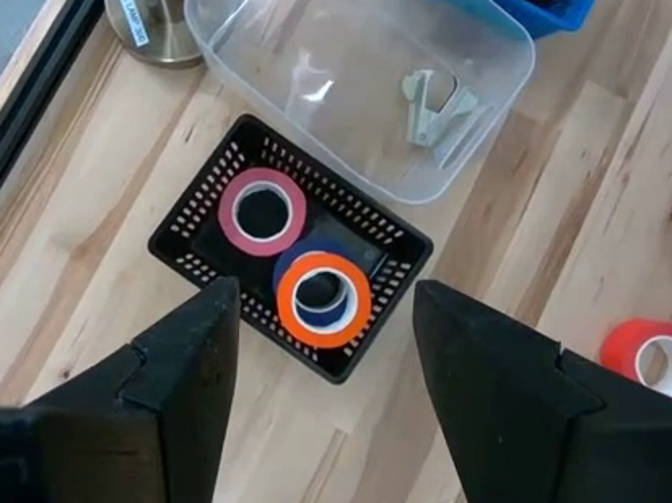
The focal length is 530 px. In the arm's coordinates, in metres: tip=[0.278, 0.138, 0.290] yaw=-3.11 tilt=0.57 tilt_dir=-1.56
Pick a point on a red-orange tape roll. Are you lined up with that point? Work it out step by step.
Red-orange tape roll: at (324, 293)
Going straight down, the gripper lands at: (295, 330)
Error right in the picture: about 0.020 m
Error up in the picture: about 0.025 m
Picture right, in the arm's axes = (cos(yaw), sin(yaw)) = (cos(-3.11), sin(-3.11)) = (-1.000, -0.032)
Picture up, in the arm's axes = (-sin(yaw), cos(yaw)) = (0.032, -1.000)
Move = error right * picture right + error up * picture up = 0.020 * (-1.000, -0.032) + 0.025 * (0.032, -1.000) = (-0.019, -0.026) m
Target = tip + move = (0.278, 0.138) + (-0.019, -0.026) = (0.259, 0.112) m
Distance to move = sqrt((-0.019)^2 + (-0.026)^2) = 0.032 m
Lined up (within 0.02 m)? 0.032 >= 0.02, so no
